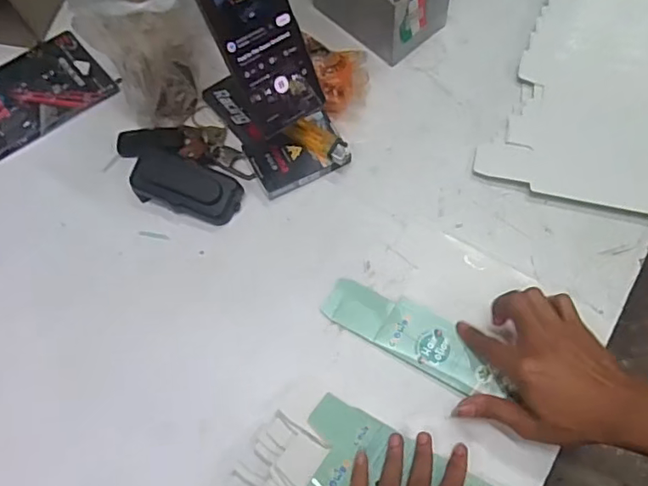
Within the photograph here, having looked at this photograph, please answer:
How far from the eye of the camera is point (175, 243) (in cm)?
55.4

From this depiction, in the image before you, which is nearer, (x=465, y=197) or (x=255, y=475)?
(x=255, y=475)

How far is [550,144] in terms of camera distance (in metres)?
0.57

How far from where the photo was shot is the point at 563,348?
15.63 inches

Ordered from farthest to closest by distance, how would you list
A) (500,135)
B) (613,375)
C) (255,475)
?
(500,135), (255,475), (613,375)

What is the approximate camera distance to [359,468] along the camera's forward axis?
40.5 centimetres

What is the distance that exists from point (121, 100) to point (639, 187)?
575 millimetres

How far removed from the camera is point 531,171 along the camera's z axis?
1.810ft

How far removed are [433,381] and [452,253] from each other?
133 mm

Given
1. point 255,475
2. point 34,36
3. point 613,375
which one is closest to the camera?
point 613,375

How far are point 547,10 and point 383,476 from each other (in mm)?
567

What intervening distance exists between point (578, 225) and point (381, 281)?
21.3cm

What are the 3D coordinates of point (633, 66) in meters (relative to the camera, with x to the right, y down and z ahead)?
(0.357, -0.202, 0.594)

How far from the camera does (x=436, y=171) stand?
0.56 m

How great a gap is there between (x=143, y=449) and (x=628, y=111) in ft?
2.00

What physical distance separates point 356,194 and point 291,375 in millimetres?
203

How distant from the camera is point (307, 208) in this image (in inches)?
21.93

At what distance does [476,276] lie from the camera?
0.50 m

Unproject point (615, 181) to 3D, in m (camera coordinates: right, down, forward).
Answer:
(0.313, -0.066, 0.545)

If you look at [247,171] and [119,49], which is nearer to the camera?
[119,49]

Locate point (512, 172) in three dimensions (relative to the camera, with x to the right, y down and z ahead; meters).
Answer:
(0.202, -0.074, 0.553)

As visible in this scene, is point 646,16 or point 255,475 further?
point 646,16

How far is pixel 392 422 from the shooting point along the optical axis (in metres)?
0.45
